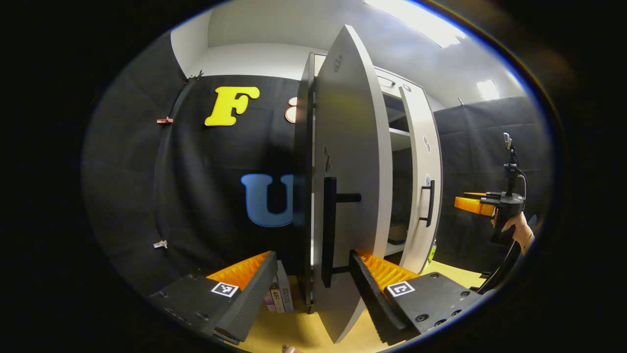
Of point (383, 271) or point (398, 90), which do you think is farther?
point (398, 90)

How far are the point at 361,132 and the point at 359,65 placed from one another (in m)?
0.103

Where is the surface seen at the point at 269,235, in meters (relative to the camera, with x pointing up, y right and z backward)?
(-0.320, -0.219, -0.735)

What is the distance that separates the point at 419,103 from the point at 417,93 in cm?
6.2

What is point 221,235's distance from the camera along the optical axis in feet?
2.121

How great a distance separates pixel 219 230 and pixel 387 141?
81.1cm

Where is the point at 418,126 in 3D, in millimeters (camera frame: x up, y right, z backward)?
(220, 385, -447)

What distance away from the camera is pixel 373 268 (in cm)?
10.0

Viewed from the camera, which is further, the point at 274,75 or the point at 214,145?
the point at 274,75

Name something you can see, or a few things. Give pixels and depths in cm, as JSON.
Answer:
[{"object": "shoe", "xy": [396, 236], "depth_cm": 49.0}]

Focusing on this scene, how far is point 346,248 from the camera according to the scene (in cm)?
18.3

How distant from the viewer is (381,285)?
2.94 inches

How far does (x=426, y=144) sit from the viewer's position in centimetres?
45.0

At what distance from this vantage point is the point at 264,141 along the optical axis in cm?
74.1

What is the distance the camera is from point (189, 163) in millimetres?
588

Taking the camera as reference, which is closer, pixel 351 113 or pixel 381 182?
pixel 381 182

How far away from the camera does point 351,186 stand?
0.597 ft

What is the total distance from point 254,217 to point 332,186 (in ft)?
2.214
